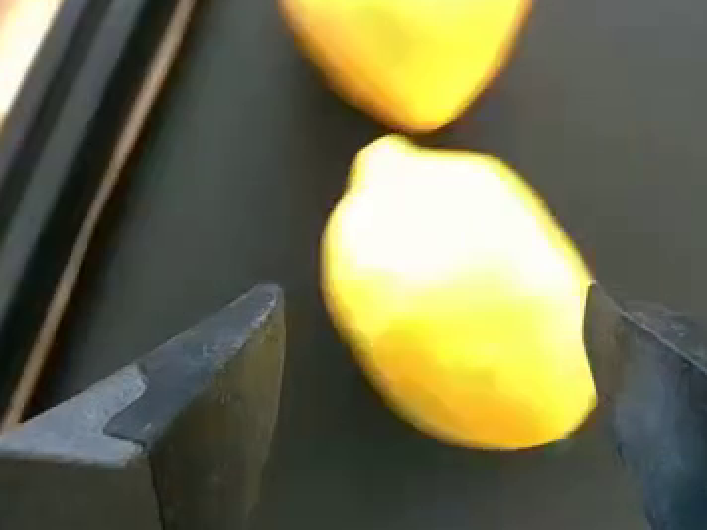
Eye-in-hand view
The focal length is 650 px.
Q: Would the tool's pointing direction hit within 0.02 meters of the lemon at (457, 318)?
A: yes
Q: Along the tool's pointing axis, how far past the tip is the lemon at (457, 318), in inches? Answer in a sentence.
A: Only counting the approach direction, the lemon at (457, 318) is forward of the fingertip plane by 0.4 inches.
